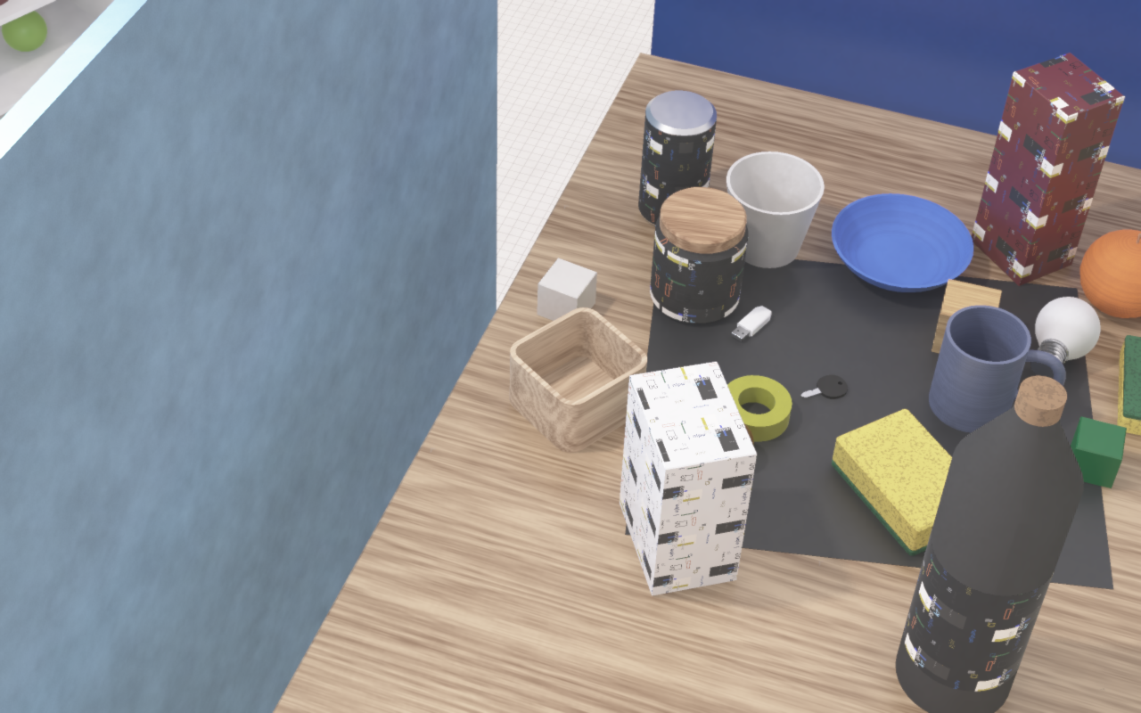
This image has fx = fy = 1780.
(1) Can you tell how far the cube located at (1098, 450) is from the camera? Report lengths in metres. Just the number.
Solution: 1.47
(2) I need to know which of the point at (328, 159) and the box located at (685, 477) is farther from the camera.
Solution: point at (328, 159)
(3) The bowl located at (901, 242) to the bin located at (574, 372), how far? Report lengths in metres. Just the number.
Solution: 0.36
(4) whether the point at (849, 486) is farther from the viewer than the point at (38, 468)
True or false?
Solution: true
(5) The bin located at (574, 372) is how far from the camera? Report lengths in metres. Just the number.
Solution: 1.57
(6) How far away does the point at (757, 381) sit from the point where this was shot? Report lengths in metres. Just the number.
Solution: 1.54
(7) I'd like the distance from the camera to the bowl located at (901, 242). Report lengths in metres. Just the number.
Solution: 1.70
(8) Give the depth of the point at (676, 200) relative to the camera. Report lengths in metres. Just the number.
Solution: 1.58
